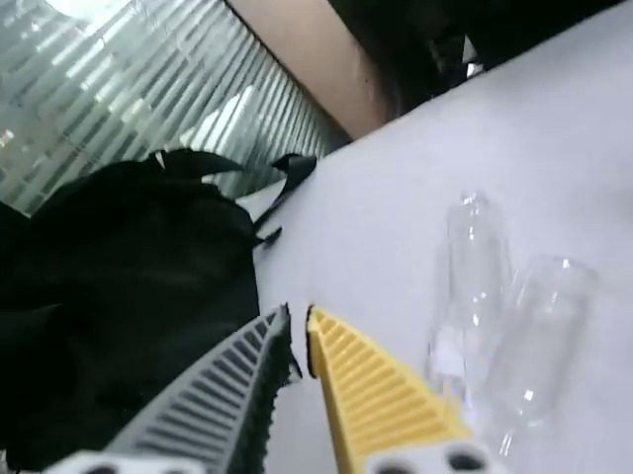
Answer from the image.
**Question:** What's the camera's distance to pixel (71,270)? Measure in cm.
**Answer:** Close to 43.9 cm.

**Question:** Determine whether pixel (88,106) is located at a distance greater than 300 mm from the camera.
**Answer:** Yes

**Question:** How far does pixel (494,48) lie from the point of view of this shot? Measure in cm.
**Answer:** 61.2 cm or so.

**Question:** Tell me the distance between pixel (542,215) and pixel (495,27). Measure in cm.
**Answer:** Roughly 36.9 cm in a straight line.

